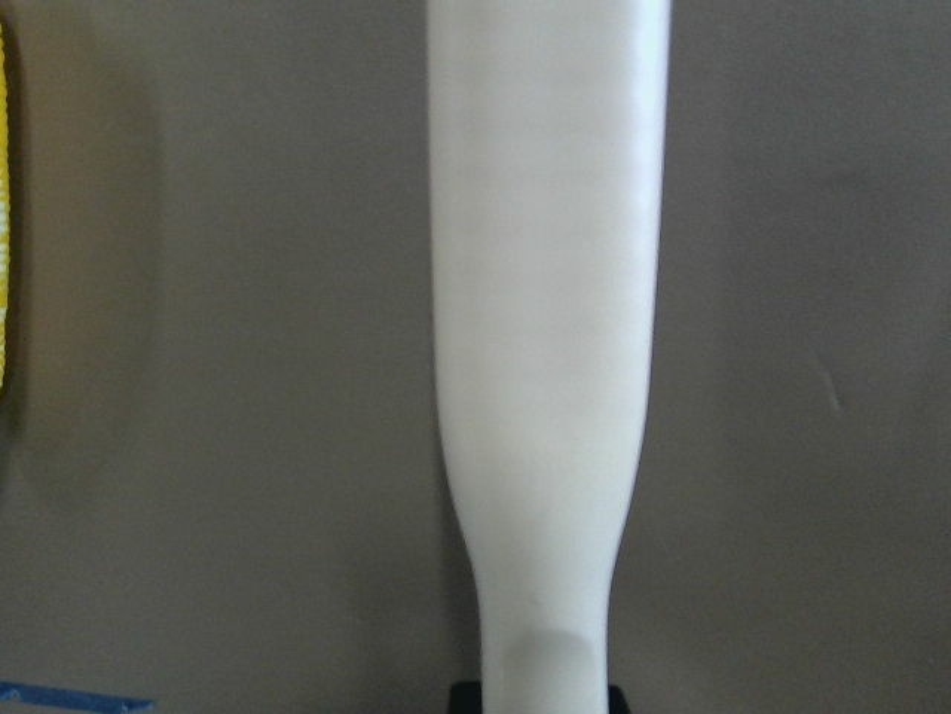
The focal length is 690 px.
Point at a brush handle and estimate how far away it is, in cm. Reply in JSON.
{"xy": [550, 88], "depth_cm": 10.9}
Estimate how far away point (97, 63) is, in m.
0.23
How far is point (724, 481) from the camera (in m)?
0.24
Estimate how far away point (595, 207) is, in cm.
11.1
